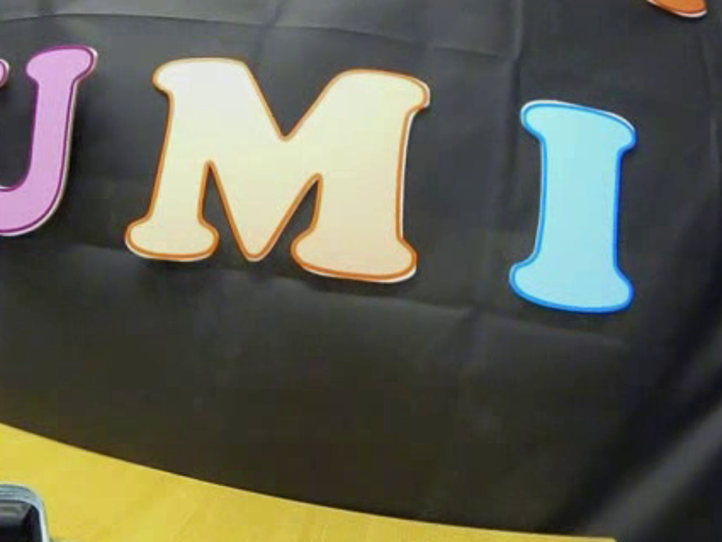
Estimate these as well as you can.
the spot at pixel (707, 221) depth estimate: 26in
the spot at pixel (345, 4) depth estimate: 28in
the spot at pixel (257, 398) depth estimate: 26in
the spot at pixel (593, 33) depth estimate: 27in
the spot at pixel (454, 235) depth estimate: 26in
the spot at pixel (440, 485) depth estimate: 26in
